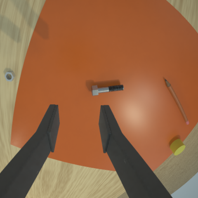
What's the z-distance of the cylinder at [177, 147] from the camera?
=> 246 mm
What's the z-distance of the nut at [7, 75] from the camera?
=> 137 mm
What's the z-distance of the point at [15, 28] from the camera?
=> 115 mm
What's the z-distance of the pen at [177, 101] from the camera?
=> 199 mm
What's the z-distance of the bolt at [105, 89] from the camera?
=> 162 mm
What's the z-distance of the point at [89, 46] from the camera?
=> 144 mm
